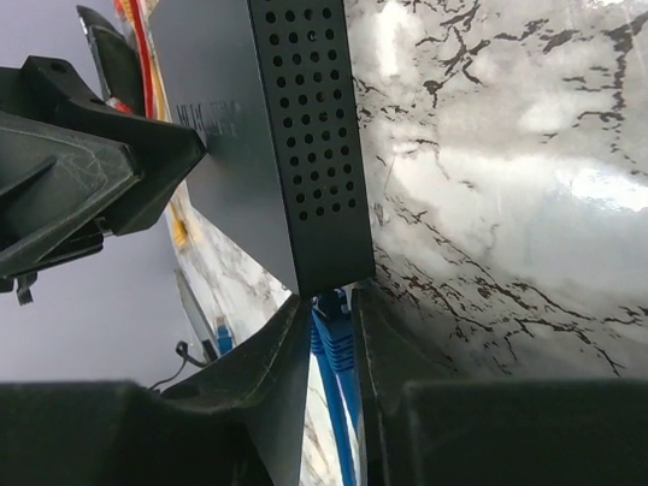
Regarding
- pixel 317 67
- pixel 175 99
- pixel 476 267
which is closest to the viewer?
pixel 476 267

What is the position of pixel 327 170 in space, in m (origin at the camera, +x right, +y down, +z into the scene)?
(0.001, -0.020, 0.129)

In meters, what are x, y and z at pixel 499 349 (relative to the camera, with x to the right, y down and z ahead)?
(0.038, 0.023, 0.100)

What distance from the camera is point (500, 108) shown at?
82mm

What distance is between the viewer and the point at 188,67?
0.185 metres

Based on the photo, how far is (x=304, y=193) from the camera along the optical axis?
0.128m

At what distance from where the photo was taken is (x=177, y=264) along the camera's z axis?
2.599 feet

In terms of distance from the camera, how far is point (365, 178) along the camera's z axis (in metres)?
0.133

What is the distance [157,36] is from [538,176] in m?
0.206

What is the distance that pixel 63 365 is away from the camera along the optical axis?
0.773 meters

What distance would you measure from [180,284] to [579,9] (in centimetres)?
77.6

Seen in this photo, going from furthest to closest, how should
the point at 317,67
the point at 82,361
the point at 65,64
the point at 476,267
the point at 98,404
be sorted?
the point at 82,361 → the point at 65,64 → the point at 317,67 → the point at 476,267 → the point at 98,404

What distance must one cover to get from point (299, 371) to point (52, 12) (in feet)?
2.209

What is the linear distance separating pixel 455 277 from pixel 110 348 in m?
0.805

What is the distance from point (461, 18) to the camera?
8.4cm

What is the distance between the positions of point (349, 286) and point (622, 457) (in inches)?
4.95

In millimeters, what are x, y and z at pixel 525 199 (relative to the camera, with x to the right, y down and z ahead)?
(36, -8, 82)

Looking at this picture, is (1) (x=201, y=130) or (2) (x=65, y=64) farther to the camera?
(2) (x=65, y=64)

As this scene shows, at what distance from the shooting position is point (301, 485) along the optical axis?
1.084 feet

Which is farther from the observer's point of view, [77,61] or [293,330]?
[77,61]

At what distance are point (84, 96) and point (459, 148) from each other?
20.9cm

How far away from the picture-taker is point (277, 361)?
89 millimetres

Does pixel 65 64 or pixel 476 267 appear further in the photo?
pixel 65 64
